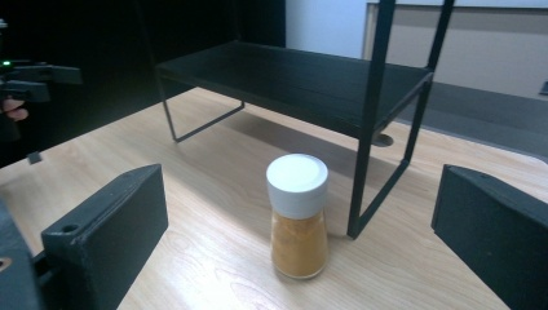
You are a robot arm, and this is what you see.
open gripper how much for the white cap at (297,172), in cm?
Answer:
about 5.7cm
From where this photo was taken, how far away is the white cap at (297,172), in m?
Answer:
about 0.284m
